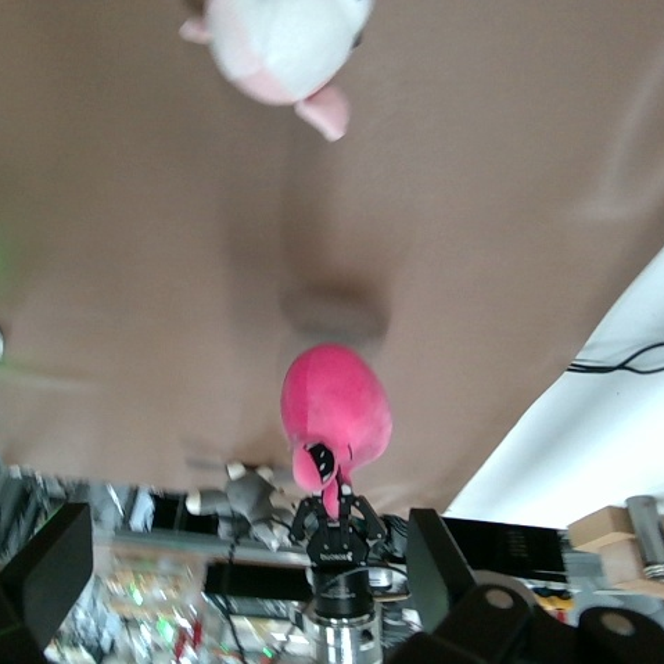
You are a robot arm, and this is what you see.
- three-part gripper move to the small pale pink-and-white puppy plush seen at column 282, row 50: 0 in to the right, 9 in up, 9 in forward.
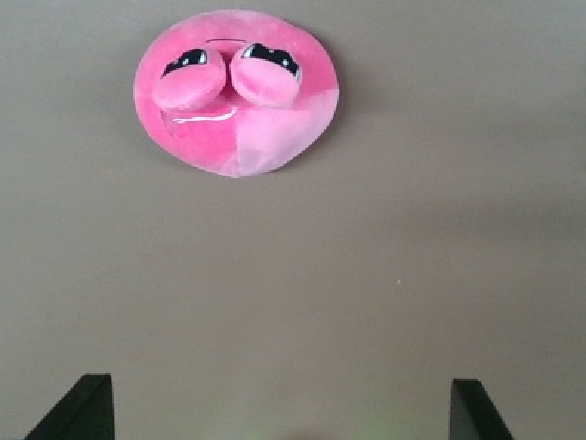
- three-part gripper move to the pink toy seen at column 234, row 86: 2 in to the left, 5 in up, 12 in forward.
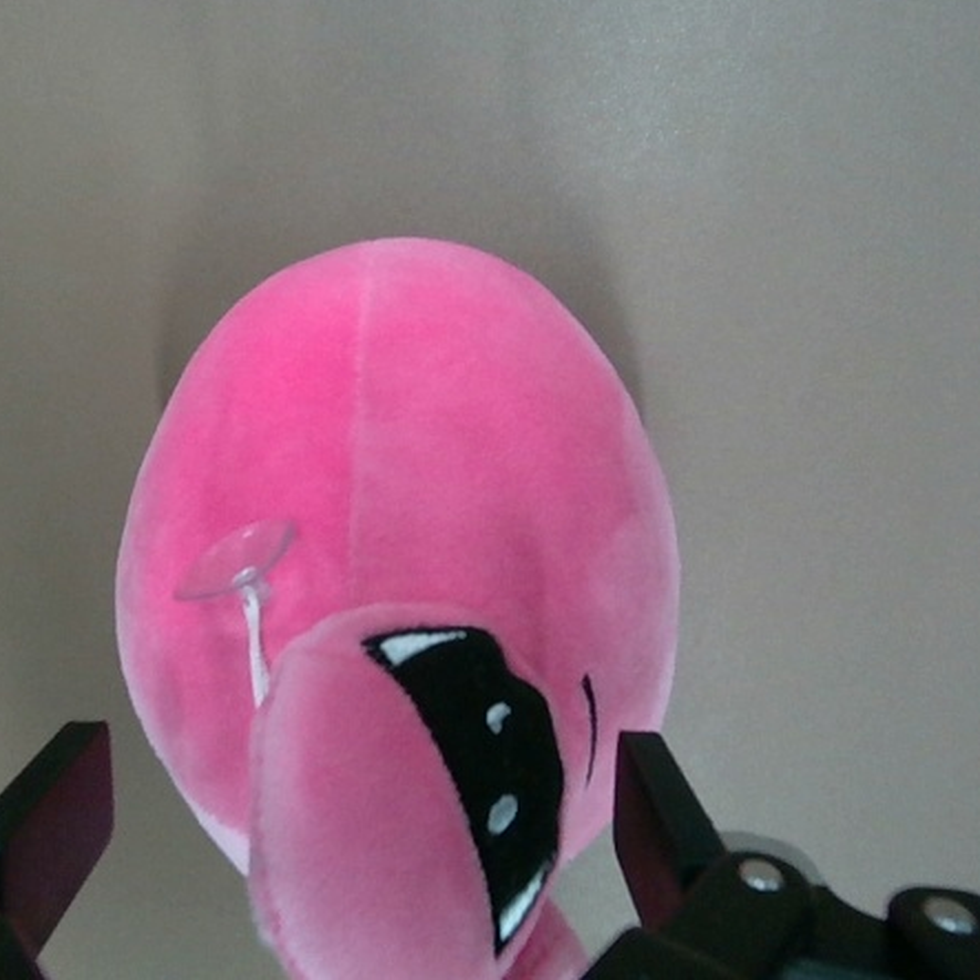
- three-part gripper move to the pink toy seen at column 403, row 516: 0 in to the right, 2 in up, 0 in forward.
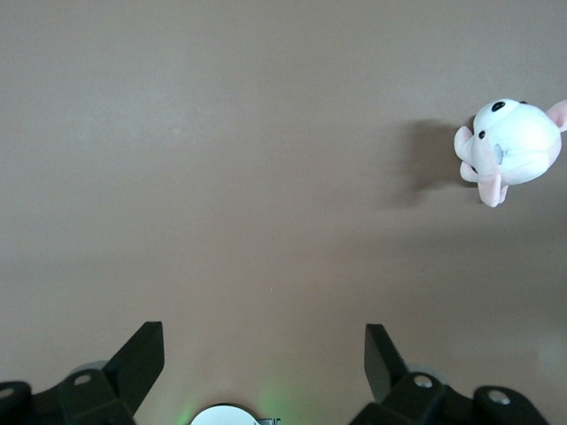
- three-part gripper move to the small pale pink-and-white puppy plush seen at column 515, row 143: 12 in to the right, 5 in up, 11 in forward.
